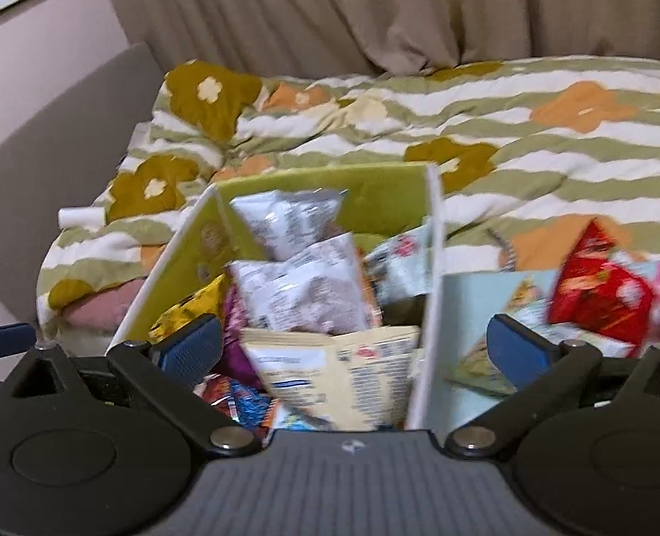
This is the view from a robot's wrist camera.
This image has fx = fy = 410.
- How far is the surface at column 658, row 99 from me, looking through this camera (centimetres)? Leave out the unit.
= 75.4
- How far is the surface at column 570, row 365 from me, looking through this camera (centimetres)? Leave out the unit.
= 7.7
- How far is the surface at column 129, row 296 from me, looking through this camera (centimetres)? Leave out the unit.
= 83.2
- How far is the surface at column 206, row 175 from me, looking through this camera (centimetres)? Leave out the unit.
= 112.1
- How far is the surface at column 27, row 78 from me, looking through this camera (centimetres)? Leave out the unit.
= 99.9
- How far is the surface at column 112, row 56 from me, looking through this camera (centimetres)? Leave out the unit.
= 134.6
